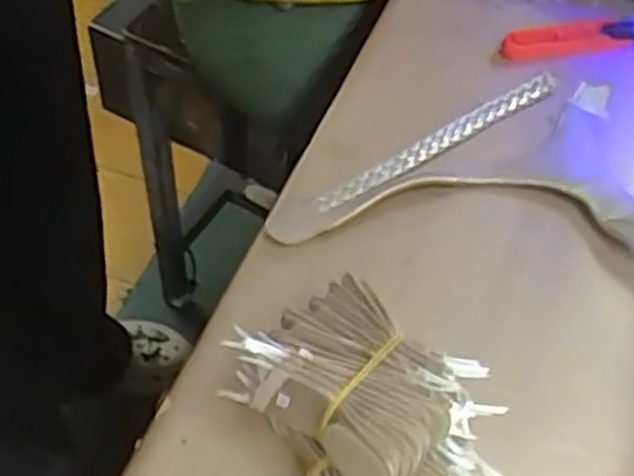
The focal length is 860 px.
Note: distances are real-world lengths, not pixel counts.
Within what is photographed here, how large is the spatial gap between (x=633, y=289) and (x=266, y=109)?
0.461 metres

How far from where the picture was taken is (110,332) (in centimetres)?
117.1

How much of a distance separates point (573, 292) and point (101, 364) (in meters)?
0.863

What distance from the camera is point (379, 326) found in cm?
35.9

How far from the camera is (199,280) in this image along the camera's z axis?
1.265 metres

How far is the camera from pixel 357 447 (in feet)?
1.061

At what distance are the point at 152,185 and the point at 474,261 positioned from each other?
692 mm

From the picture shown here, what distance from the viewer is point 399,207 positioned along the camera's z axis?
1.568 ft

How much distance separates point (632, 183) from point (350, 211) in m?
0.163

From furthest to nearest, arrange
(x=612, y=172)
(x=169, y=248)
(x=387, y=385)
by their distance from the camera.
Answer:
1. (x=169, y=248)
2. (x=612, y=172)
3. (x=387, y=385)

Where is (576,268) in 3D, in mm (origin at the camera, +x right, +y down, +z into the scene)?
(139, 17, 469)

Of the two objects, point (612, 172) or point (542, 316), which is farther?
point (612, 172)

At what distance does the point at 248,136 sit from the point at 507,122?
44.2 centimetres

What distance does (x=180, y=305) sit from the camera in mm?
1283

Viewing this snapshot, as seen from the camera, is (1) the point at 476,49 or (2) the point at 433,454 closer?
(2) the point at 433,454

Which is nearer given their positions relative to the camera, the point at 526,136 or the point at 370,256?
the point at 370,256

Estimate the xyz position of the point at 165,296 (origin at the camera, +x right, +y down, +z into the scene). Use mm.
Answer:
(-229, 89, 1282)

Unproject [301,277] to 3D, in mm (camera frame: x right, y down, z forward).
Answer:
(-9, 22, 460)

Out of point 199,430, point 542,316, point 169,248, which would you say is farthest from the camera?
point 169,248

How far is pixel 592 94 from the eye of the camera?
0.541 metres

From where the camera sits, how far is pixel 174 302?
128.2cm

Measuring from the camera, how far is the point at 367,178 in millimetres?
491

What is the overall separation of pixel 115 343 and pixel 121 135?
0.346 m
